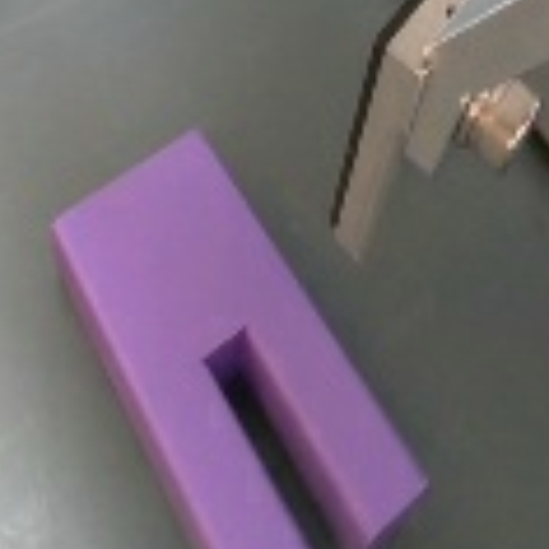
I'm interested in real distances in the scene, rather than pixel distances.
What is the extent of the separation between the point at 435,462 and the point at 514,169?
0.291 feet

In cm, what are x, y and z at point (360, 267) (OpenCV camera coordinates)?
(2.6, -0.2, 23.6)

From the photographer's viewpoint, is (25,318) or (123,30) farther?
(123,30)

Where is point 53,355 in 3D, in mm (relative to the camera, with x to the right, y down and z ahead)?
(-64, 18, 208)

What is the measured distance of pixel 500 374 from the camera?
0.23 metres

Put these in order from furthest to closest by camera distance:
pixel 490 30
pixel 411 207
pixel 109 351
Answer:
pixel 411 207 → pixel 109 351 → pixel 490 30

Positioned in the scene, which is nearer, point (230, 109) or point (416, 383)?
point (416, 383)

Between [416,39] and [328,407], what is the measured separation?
9.6 centimetres

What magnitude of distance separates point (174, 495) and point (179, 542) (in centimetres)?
1.2

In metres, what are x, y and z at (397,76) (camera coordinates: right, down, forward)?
(0.019, -0.023, 0.114)

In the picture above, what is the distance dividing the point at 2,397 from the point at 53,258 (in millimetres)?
37

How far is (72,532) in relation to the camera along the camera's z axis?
190mm

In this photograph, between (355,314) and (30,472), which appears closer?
(30,472)

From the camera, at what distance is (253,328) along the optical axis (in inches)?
7.84

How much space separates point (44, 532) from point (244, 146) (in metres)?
0.11

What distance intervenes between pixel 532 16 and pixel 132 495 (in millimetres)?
140

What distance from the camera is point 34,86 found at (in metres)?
0.24

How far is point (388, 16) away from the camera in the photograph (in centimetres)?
28.4

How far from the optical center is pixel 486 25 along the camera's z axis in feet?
0.34

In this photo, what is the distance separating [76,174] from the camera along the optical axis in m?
0.23

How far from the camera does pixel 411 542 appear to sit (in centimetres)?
20.5

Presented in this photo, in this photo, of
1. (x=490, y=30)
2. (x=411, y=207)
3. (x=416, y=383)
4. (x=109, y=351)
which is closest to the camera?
(x=490, y=30)

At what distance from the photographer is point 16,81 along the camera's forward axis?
9.66 inches
